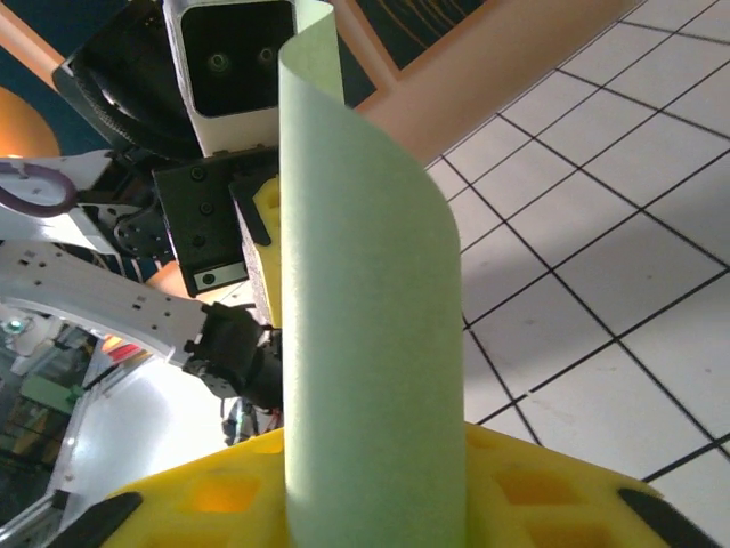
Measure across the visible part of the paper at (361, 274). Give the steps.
Physical span: about 2.5 cm
Edge pixels: (283, 276), (459, 273)
Span in the image = sqrt((459 - 283)^2 + (276 - 273)^2) = 176 px
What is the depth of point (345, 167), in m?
0.059
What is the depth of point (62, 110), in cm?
63.9
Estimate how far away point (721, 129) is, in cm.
42.8
